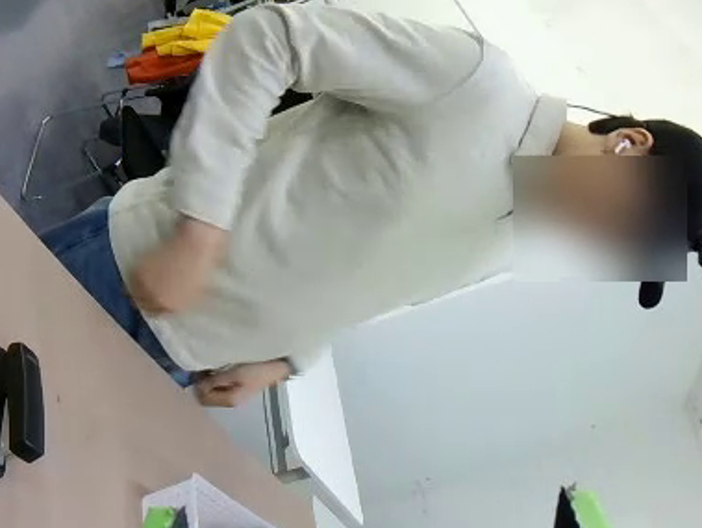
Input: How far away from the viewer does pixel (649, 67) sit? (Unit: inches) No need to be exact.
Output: approx. 127 inches
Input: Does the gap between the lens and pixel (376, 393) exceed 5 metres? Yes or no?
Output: no
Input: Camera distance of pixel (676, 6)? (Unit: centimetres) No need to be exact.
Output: approx. 337 centimetres
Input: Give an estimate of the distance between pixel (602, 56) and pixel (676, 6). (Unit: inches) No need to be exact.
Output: approx. 25 inches
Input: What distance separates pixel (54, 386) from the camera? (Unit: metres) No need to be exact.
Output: approx. 0.62 metres
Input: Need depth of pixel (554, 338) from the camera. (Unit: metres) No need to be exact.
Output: approx. 2.85 metres
